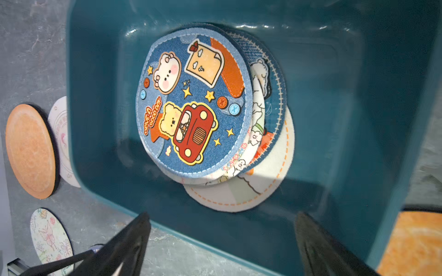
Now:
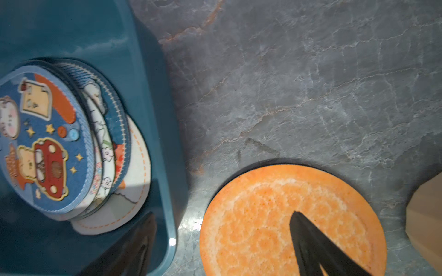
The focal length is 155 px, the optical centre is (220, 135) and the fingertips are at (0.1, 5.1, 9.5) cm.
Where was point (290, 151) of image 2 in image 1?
out of view
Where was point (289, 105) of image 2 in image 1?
out of view
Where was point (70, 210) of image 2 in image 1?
[196, 178]
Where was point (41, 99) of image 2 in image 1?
[210, 65]
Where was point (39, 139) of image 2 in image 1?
[193, 102]
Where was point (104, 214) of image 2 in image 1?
[223, 192]
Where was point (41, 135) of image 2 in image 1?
[197, 99]
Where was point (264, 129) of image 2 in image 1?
out of view
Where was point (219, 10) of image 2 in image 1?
out of view
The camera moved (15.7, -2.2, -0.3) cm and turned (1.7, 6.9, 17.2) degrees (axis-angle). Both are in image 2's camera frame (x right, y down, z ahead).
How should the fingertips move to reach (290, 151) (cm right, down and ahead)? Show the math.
Same point in image 1: out of view, so can't triangulate
Estimated depth ≈ 17.1 cm
Right of the camera ≈ 7.7 cm
Down from the camera ≈ 1.6 cm
From the fingertips = (right, down, depth) - fingertips = (7.7, 1.6, 17.1) - (0.1, 5.1, 9.5) = (7.6, -3.5, 7.6) cm
Would the fingertips close on that exact spot? no
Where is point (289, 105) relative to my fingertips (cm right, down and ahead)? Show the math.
Same point in image 1: out of view, so can't triangulate
Estimated depth ≈ 16.4 cm
Right of the camera ≈ 7.3 cm
Down from the camera ≈ -3.0 cm
From the fingertips = (right, down, depth) - fingertips = (7.3, -3.0, 16.4) - (0.1, 5.1, 9.5) = (7.2, -8.1, 6.9) cm
Would the fingertips close on that exact spot? no
